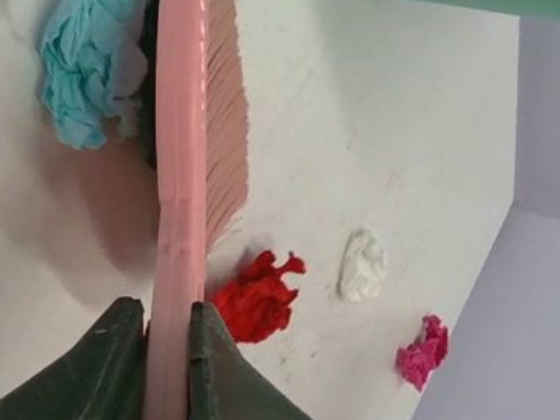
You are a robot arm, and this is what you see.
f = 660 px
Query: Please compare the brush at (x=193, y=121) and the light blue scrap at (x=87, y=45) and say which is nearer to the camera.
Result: brush
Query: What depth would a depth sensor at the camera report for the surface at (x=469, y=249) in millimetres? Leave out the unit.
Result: 682
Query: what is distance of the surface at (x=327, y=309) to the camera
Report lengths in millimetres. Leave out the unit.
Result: 410
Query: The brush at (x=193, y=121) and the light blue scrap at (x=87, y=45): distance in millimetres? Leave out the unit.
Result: 54
